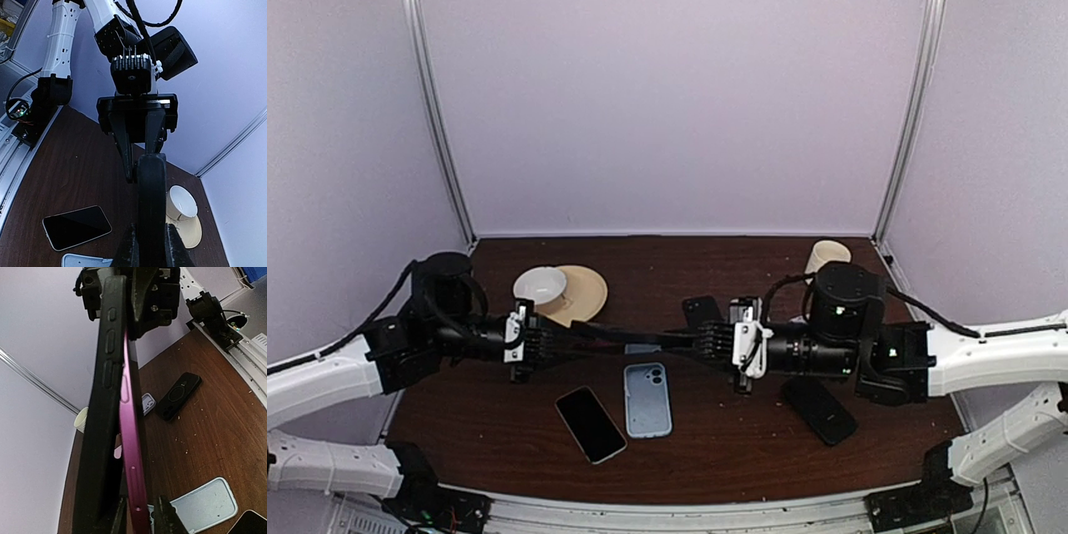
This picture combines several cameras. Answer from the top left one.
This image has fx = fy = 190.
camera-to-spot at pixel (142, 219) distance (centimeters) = 7.2
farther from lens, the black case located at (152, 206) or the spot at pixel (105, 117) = spot at pixel (105, 117)
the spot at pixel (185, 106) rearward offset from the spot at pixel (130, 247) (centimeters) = 64.4
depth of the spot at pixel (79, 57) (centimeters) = 57.5
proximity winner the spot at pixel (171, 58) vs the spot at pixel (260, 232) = spot at pixel (171, 58)
